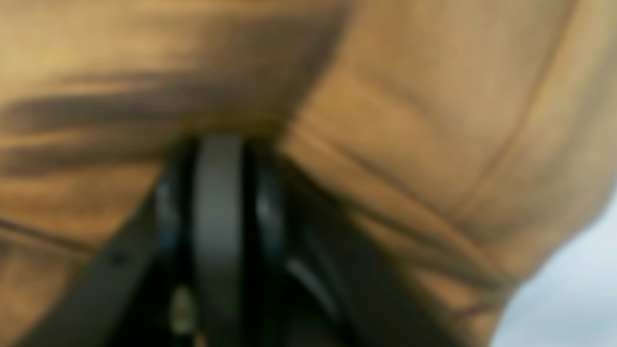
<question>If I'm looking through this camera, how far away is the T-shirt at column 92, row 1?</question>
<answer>10.6 cm</answer>
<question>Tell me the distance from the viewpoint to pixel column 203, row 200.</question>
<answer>9.0 cm</answer>
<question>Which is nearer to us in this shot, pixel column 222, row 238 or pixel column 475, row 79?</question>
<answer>pixel column 222, row 238</answer>
